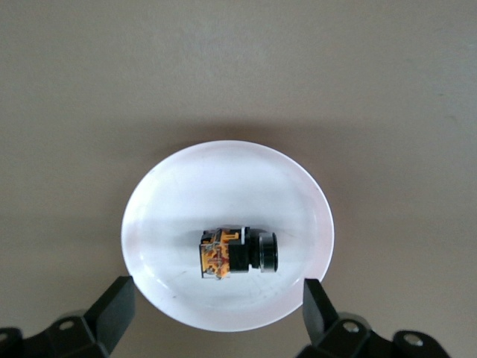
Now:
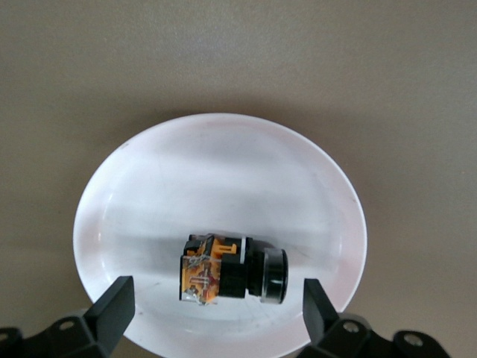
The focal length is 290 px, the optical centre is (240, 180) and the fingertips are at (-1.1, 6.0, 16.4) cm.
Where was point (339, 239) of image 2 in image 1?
[314, 220]
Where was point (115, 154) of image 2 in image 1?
[144, 180]
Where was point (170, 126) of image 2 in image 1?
[180, 154]
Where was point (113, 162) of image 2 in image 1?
[143, 185]
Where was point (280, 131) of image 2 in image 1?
[258, 148]
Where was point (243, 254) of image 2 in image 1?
[243, 238]
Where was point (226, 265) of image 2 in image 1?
[231, 246]
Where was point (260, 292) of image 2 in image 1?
[259, 264]
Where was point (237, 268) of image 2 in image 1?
[240, 248]
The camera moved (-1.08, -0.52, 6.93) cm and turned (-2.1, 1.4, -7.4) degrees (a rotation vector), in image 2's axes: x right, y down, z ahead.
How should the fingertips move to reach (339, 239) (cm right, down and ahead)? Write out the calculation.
Same point in image 1: (314, 220)
Lens distortion: small
Corrected for the turn = (314, 220) rotated by (2.1, -1.4, 7.4) degrees = (301, 218)
Disparity in x = 301 − 339 = -38 px
Pixels from centre = 301 − 240 = 61 px
Depth = (focal length × move right − pixels from centre × move ahead) ÷ disparity = (290 × (-1.08) − 61 × 6.93) ÷ (-38) = (-313.2 − 422.73) ÷ (-38) = -735.93 ÷ (-38) = 19.4 cm
Right of the camera = (x − centre x) × depth ÷ focal length = (339 − 240) × 19.4 ÷ 290 = 6.6 cm
Down from the camera = (y − centre y) × depth ÷ focal length = (239 − 180) × 19.4 ÷ 290 = 3.9 cm
From the fingertips = (right, down, depth) − fingertips = (6.6, 3.9, 19.4) − (-1.1, 6.0, 16.4) = (7.7, -2.1, 3.0) cm
Is that point where the fingertips would close? no
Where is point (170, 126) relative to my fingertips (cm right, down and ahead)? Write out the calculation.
Same point in image 1: (180, 154)
Lens distortion: small
Corrected for the turn = (180, 154) rotated by (2.1, -1.4, 7.4) degrees = (177, 135)
Disparity in y = 135 − 126 = 9 px, too small to triangulate
Estimated depth ≈ 15.7 cm
Right of the camera = (x − centre x) × depth ÷ focal length = (170 − 240) × 15.7 ÷ 290 = -3.8 cm
Down from the camera = (y − centre y) × depth ÷ focal length = (126 − 180) × 15.7 ÷ 290 = -2.9 cm
From the fingertips = (right, down, depth) − fingertips = (-3.8, -2.9, 15.7) − (-1.1, 6.0, 16.4) = (-2.7, -8.9, -0.7) cm
Is that point where the fingertips would close? no
